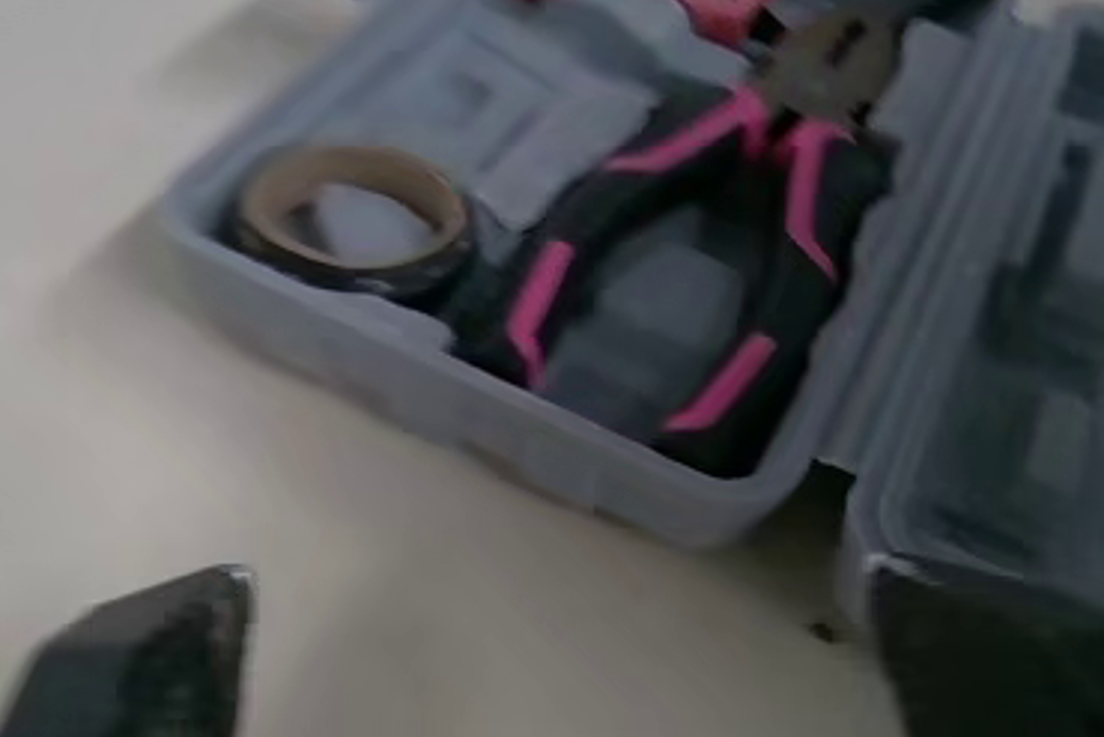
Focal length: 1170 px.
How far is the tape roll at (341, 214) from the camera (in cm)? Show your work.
Actual span ≈ 4.1 cm
Edges: (240, 196), (469, 238)
Apparent span = √((469 − 240)² + (238 − 196)²) = 233 px
Depth = focal length × actual span ÷ apparent span = 1170 × 4.1 ÷ 233 = 20.6 cm
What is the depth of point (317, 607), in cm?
17.1
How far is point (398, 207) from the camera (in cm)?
21.0
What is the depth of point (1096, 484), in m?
0.19
